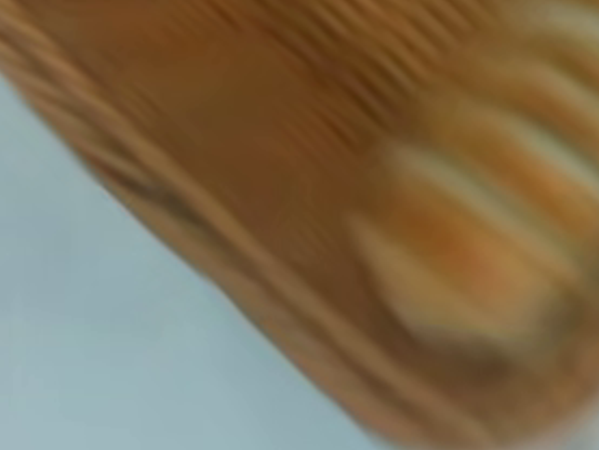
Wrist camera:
- Check whether the distance from the camera to pixel (509, 206) is below 100 mm.
- nope
- What distance is there between pixel (87, 399) and pixel (509, 206)? A rough figure will do.
- about 169 mm
- Depth reading at pixel (325, 16)? A rough figure will do.
- about 362 mm
- Pixel (87, 399) or pixel (377, 249): which one is farther away from the camera?
- pixel (87, 399)
